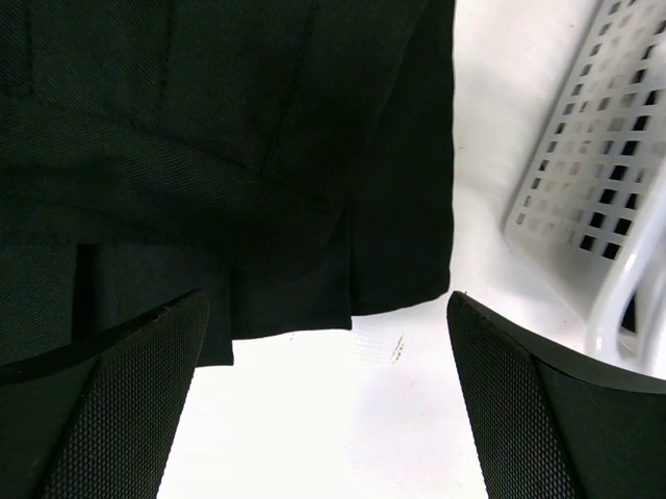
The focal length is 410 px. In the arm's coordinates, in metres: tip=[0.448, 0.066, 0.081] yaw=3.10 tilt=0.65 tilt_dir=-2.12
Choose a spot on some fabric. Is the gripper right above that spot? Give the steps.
Fabric: pixel (255, 148)
Spot straight below the gripper: (308, 274)
Error right in the picture ~ -0.019 m
Error up in the picture ~ 0.052 m
Picture right, in the arm's axes = (cos(yaw), sin(yaw)) = (cos(3.10), sin(3.10)) = (-0.999, 0.042)
Picture up, in the arm's axes = (-sin(yaw), cos(yaw)) = (-0.042, -0.999)
Move = error right * picture right + error up * picture up = -0.019 * (-0.999, 0.042) + 0.052 * (-0.042, -0.999) = (0.017, -0.053) m
Goal = tip + move = (0.448, 0.066) + (0.017, -0.053) = (0.465, 0.013) m
Length of the move = sqrt(0.017**2 + (-0.053)**2) = 0.056 m
Lined up (within 0.02 m)? 0.056 >= 0.02, so no
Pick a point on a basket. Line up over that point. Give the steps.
Basket: pixel (586, 218)
Spot straight below the gripper: (308, 274)
Error right in the picture ~ 0.120 m
Error up in the picture ~ 0.020 m
Picture right, in the arm's axes = (cos(yaw), sin(yaw)) = (cos(3.10), sin(3.10)) = (-0.999, 0.042)
Picture up, in the arm's axes = (-sin(yaw), cos(yaw)) = (-0.042, -0.999)
Move = error right * picture right + error up * picture up = 0.120 * (-0.999, 0.042) + 0.020 * (-0.042, -0.999) = (-0.121, -0.015) m
Goal = tip + move = (0.448, 0.066) + (-0.121, -0.015) = (0.327, 0.051) m
Length of the move = sqrt((-0.121)**2 + (-0.015)**2) = 0.122 m
Lined up before the move (within 0.02 m)? 0.122 >= 0.02, so no
